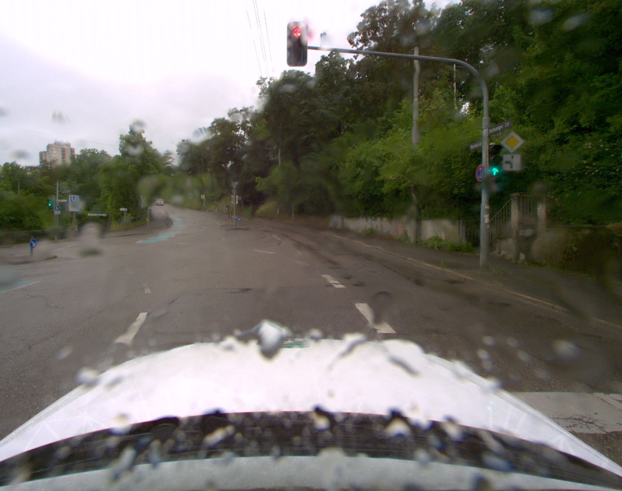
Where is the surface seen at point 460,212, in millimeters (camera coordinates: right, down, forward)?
(5712, -1330, 12997)

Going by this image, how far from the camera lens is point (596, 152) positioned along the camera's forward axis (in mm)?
7650

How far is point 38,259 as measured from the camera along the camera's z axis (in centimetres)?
1189

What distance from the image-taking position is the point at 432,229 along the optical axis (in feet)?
48.4

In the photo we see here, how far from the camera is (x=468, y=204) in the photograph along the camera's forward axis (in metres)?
12.9

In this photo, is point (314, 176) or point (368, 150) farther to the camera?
point (314, 176)

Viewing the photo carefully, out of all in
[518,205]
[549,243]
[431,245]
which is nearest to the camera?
[549,243]

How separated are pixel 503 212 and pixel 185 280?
37.2ft

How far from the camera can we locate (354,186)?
66.8ft

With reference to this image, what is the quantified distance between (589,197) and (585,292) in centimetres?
271

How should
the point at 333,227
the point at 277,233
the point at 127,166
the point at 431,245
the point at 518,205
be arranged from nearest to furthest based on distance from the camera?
the point at 518,205 < the point at 431,245 < the point at 277,233 < the point at 333,227 < the point at 127,166

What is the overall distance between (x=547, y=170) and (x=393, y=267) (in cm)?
464

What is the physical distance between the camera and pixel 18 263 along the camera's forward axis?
1141 centimetres

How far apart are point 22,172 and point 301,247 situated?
75073 millimetres

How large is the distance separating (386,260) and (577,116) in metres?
6.19

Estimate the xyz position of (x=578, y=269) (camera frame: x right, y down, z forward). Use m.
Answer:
(6.28, 0.53, 8.35)

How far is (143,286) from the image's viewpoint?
711 cm

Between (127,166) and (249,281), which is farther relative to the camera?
(127,166)

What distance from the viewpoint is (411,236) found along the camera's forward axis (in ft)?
52.0

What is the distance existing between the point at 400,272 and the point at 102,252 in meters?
13.3

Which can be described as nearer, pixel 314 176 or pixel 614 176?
pixel 614 176

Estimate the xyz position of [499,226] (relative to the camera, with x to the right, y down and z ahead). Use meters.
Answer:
(6.94, -0.77, 12.62)

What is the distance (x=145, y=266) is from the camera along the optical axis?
388 inches
